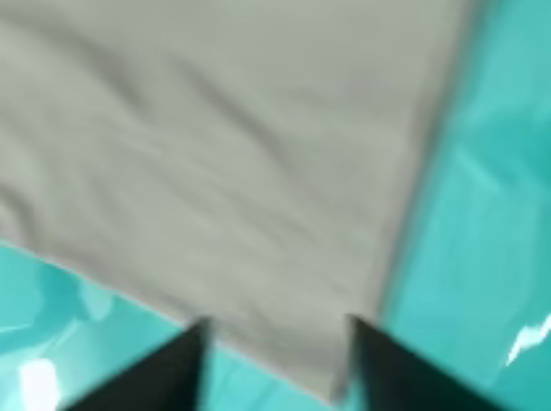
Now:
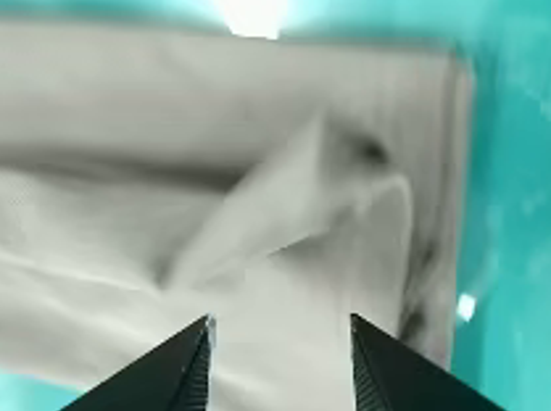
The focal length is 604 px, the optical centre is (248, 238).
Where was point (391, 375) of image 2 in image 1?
on the gripper
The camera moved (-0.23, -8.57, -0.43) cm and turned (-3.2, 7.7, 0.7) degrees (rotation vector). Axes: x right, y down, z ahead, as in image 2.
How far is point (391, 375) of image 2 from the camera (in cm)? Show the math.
In image 1: it moves with the camera, so can't triangulate
Depth by eye: about 12.5 cm
